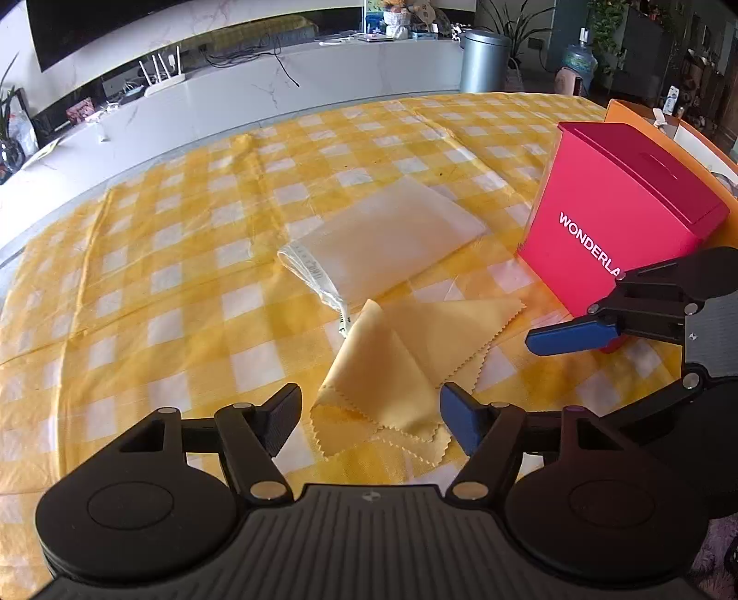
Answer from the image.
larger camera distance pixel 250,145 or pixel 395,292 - Pixel 250,145.
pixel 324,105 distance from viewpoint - 145 centimeters.
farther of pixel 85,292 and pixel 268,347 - Pixel 85,292.
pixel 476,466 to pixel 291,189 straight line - 31 centimeters.
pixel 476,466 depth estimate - 7 centimeters.
